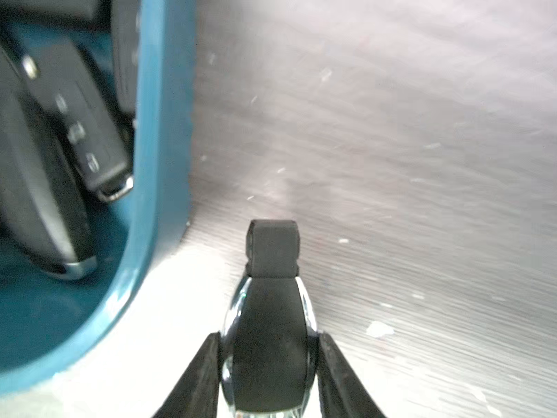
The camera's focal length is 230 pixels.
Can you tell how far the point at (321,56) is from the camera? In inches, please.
4.8 inches
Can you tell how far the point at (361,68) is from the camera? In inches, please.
4.9 inches
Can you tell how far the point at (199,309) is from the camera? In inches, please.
4.8 inches
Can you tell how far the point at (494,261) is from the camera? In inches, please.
5.0 inches
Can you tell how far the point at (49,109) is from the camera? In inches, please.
3.9 inches
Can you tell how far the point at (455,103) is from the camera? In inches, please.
4.9 inches
